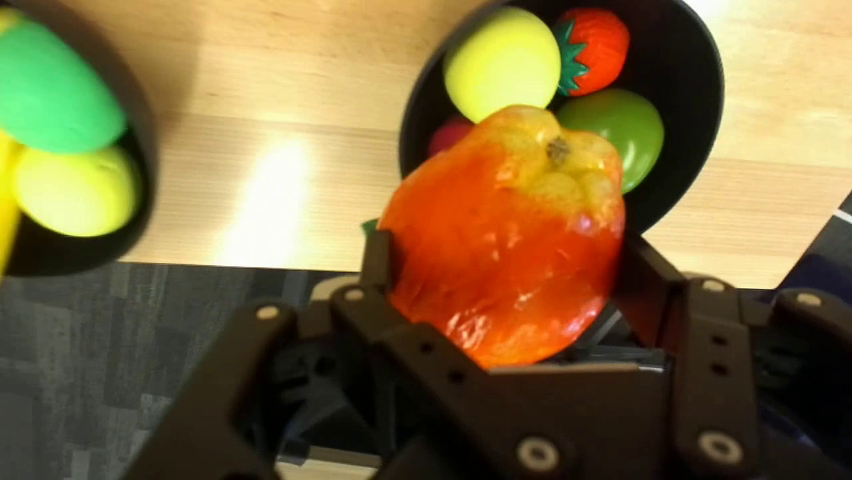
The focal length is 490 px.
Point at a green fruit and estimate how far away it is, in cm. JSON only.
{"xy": [622, 127], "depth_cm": 26.4}
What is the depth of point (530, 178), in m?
0.137
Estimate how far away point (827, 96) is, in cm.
32.4
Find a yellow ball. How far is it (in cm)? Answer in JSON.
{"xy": [500, 67], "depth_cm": 23.6}
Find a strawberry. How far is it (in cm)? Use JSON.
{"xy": [599, 51], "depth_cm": 25.3}
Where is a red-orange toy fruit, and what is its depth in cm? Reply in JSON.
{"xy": [506, 247], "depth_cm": 13.1}
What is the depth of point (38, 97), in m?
0.216
